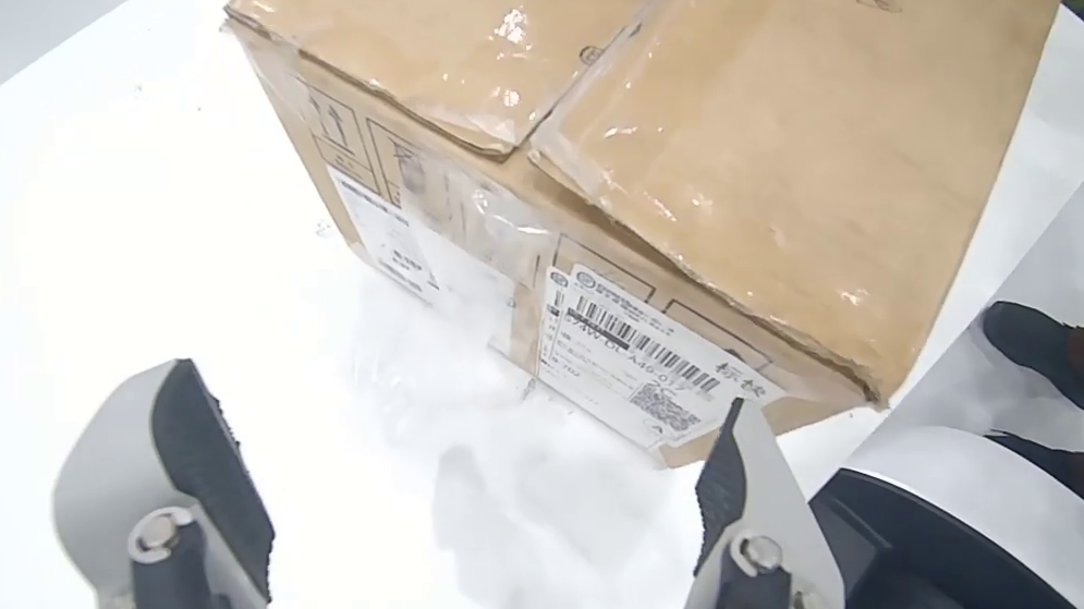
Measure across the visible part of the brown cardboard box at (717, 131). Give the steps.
Physical size ≈ 26.1 cm
Endpoints: (288, 131), (1011, 131)
Size in the image = 1011 − 288 = 723 px
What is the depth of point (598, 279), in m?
0.168
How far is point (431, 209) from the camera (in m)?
0.201
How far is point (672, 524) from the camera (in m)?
0.280
